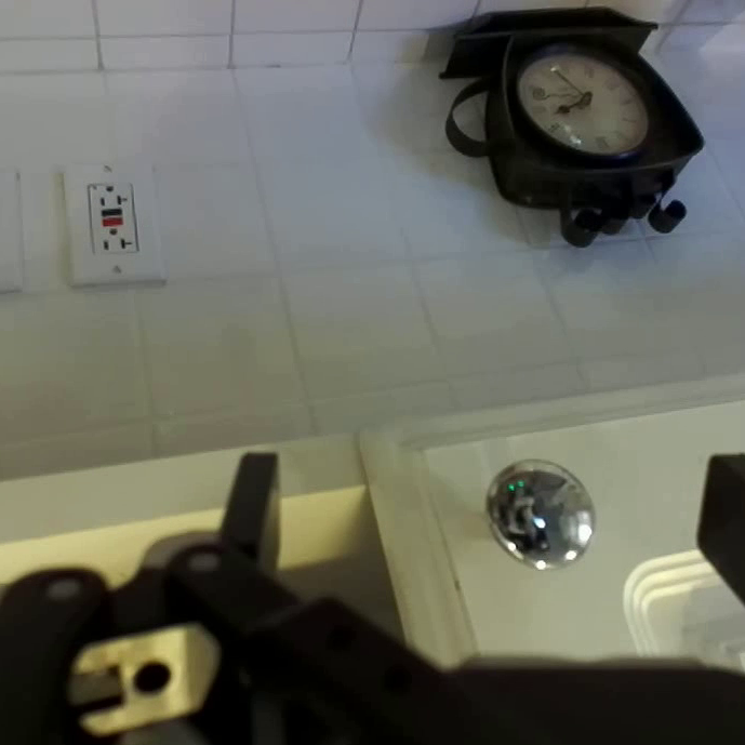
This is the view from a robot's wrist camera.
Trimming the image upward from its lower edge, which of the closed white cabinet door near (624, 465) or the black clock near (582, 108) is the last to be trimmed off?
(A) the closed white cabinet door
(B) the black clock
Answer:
B
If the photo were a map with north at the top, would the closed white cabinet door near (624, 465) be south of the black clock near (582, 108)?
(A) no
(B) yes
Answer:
B
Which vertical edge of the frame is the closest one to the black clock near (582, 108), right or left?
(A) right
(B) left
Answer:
A
